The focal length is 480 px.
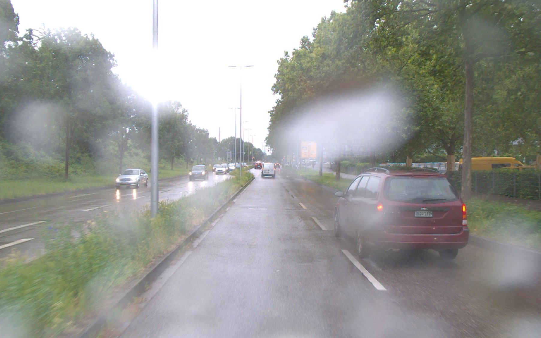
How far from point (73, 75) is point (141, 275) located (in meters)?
35.7

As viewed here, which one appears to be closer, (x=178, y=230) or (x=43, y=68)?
(x=178, y=230)

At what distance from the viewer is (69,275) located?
512 centimetres

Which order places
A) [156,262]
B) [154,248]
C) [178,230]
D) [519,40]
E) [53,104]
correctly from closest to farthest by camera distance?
[156,262] → [154,248] → [178,230] → [519,40] → [53,104]

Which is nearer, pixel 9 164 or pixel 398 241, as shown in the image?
pixel 398 241

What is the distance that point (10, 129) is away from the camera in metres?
25.5

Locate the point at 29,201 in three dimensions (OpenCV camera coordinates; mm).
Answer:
(-12828, 1645, 25902)

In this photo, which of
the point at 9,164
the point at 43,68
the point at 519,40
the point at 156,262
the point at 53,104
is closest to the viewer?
the point at 156,262

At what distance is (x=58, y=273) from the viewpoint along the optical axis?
4694 millimetres

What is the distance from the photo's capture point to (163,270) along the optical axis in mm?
6818

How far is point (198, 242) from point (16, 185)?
2559 cm

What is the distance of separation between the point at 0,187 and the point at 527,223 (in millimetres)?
28976

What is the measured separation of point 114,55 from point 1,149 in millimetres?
12312

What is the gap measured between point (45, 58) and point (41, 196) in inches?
300

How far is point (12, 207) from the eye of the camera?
81.6 feet

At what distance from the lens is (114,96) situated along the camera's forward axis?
132 feet

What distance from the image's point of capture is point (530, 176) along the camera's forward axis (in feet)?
82.2

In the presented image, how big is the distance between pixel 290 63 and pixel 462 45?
1468cm

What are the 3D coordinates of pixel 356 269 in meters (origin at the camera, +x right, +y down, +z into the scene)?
(1.27, 1.43, 7.14)

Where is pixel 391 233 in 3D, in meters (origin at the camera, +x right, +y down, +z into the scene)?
(1.74, 0.89, 6.94)

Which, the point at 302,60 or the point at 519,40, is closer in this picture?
the point at 519,40

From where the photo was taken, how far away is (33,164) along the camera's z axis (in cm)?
4365

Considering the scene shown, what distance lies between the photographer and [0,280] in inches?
152
